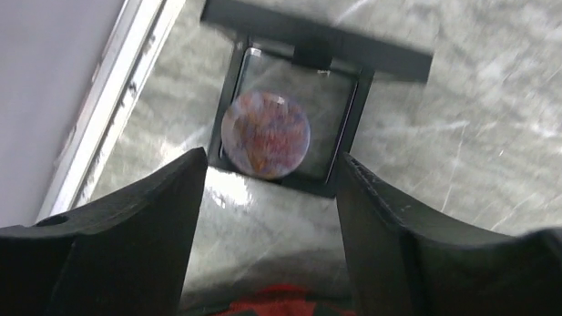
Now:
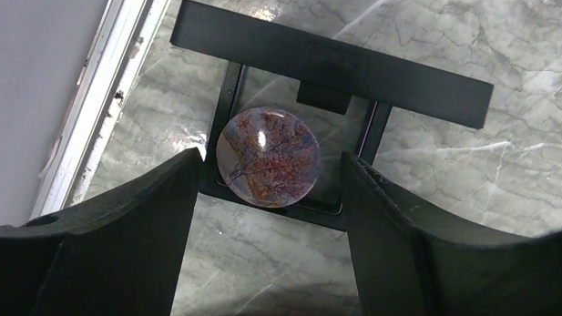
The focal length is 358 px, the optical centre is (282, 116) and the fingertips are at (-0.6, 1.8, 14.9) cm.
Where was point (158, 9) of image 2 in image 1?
[170, 11]
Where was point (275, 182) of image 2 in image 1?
[271, 155]
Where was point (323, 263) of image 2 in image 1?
[313, 232]
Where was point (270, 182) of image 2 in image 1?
[267, 155]
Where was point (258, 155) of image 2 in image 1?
[257, 131]
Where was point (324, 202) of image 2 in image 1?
[313, 175]
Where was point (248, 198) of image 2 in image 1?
[247, 170]
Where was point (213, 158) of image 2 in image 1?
[218, 134]
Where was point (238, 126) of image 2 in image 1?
[240, 105]
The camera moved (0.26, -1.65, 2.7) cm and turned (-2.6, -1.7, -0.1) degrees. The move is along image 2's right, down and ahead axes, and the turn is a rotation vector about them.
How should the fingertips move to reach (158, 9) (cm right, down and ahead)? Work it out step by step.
Same point in image 1: (170, 11)
Lens distortion: small
Without the rotation = (170, 11) rotated by (2.6, 1.7, 0.1) degrees = (180, -6)
Parallax in x = 180 - 158 = 22 px
Pixels from centre = 180 - 282 = -102 px
Depth = (focal length × move right - pixels from centre × move ahead) / parallax = (358 × 0.26 - (-102) × 2.7) / 22 = (93.08 - (-275.4)) / 22 = 368.48 / 22 = 16.7 cm
Right of the camera = (x - centre x) × depth / focal length = (158 - 282) × 16.7 / 358 = -5.8 cm
Down from the camera = (y - centre y) × depth / focal length = (9 - 116) × 16.7 / 358 = -5.0 cm
Offset = (right, down, depth) - fingertips = (-5.8, -5.0, 16.7) - (-0.6, 1.8, 14.9) = (-5.2, -6.8, 1.8) cm
Between the fingers? no
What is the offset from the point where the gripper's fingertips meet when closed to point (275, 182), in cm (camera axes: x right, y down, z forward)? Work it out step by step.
Same point in image 1: (271, 155)
Lens distortion: small
Without the rotation = (271, 155) rotated by (2.6, 1.7, 0.1) degrees = (282, 139)
Parallax in y = 139 - 182 = -43 px
Pixels from centre = 139 - 116 = 23 px
Depth = (focal length × move down - pixels from centre × move ahead) / parallax = (358 × (-1.65) - 23 × 2.7) / (-43) = (-590.7 - 62.1) / (-43) = -652.8 / (-43) = 15.2 cm
Right of the camera = (x - centre x) × depth / focal length = (275 - 282) × 15.2 / 358 = -0.3 cm
Down from the camera = (y - centre y) × depth / focal length = (182 - 116) × 15.2 / 358 = 2.8 cm
Offset = (right, down, depth) - fingertips = (-0.3, 2.8, 15.2) - (-0.6, 1.8, 14.9) = (0.3, 1.0, 0.3) cm
Between the fingers? yes
